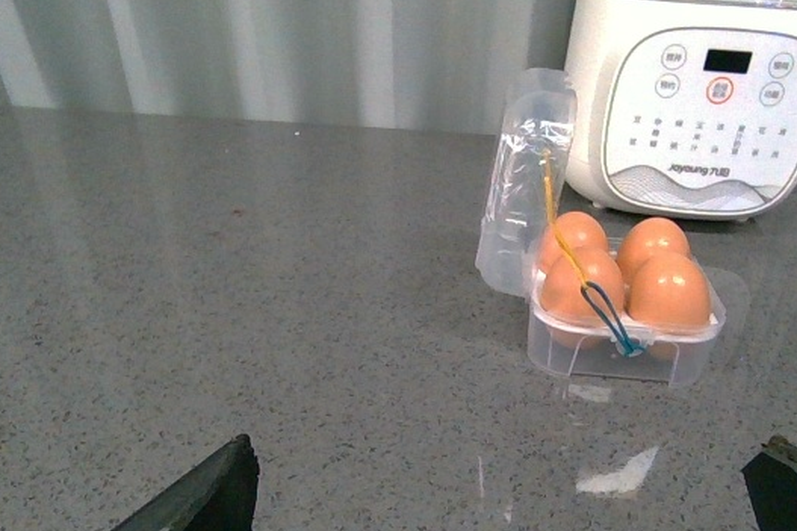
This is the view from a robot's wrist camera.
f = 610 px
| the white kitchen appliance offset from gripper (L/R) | Right 0.171 meters |
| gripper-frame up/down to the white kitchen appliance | Up 0.023 meters |
